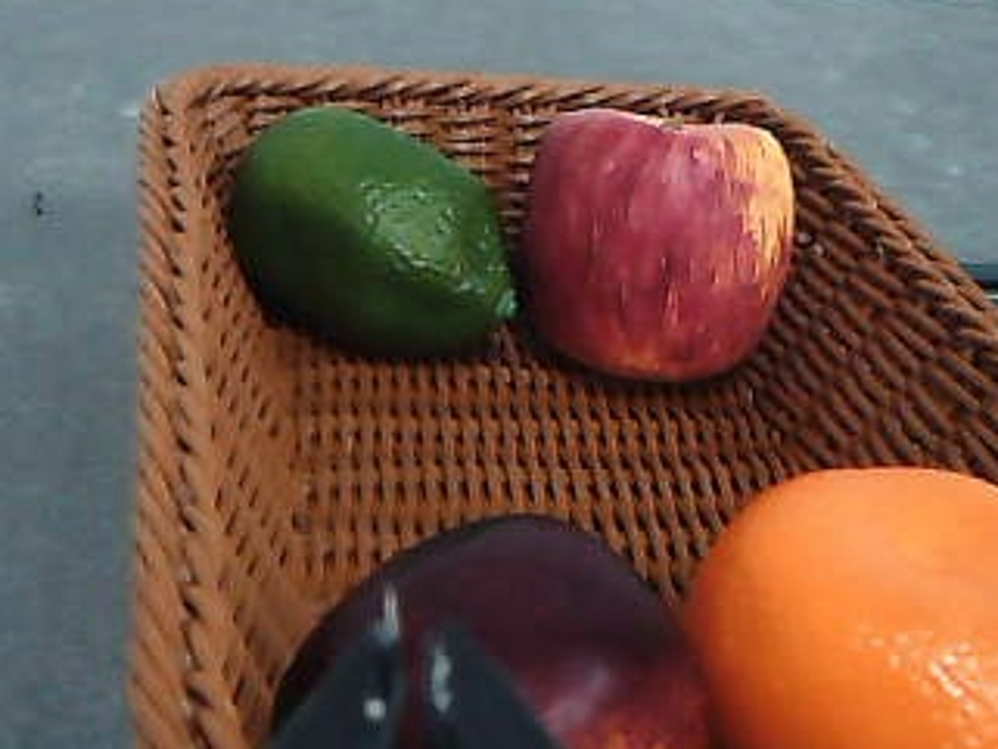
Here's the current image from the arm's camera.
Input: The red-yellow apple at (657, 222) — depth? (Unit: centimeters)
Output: Approximately 34.0 centimeters.
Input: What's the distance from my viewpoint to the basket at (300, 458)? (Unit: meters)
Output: It's 0.336 meters away.
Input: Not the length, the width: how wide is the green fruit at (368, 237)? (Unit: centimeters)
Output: Around 5.6 centimeters across.
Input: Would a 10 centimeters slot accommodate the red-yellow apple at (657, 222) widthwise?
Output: Yes
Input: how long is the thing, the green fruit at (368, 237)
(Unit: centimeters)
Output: I'd guess 8.1 centimeters.
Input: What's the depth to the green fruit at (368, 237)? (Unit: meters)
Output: It's about 0.349 meters away.
